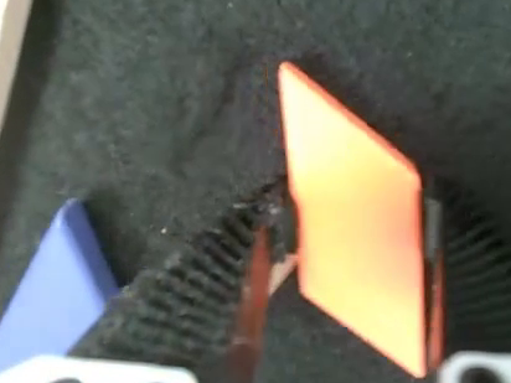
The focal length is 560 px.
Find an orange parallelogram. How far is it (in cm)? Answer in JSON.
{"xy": [354, 187], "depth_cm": 11.2}
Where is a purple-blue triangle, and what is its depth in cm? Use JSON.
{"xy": [67, 284], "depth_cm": 12.5}
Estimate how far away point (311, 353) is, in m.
0.137
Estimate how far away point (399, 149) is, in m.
0.116
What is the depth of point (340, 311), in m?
0.126
